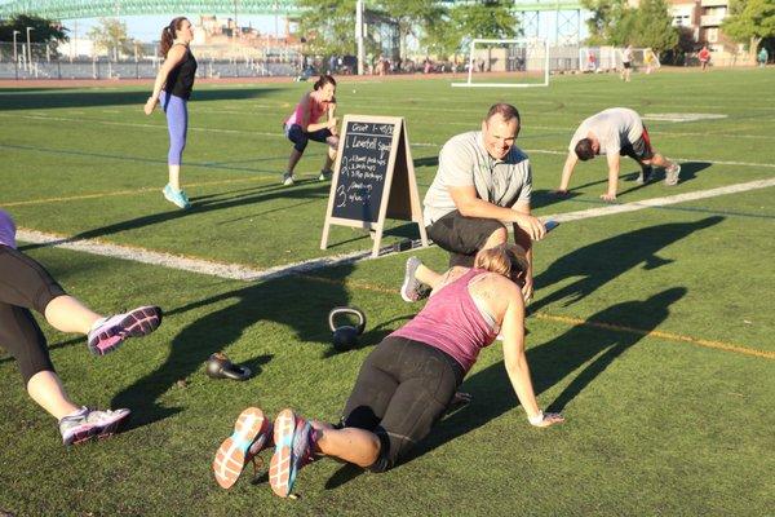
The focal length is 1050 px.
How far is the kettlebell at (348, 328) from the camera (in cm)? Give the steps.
Edges: (346, 305), (346, 349)
True size: about 25.9 cm
Size in pixels = 349 - 305 = 44 px
Depth = focal length * true size / size in pixels = 1050 * 25.9 / 44 = 618.1 cm
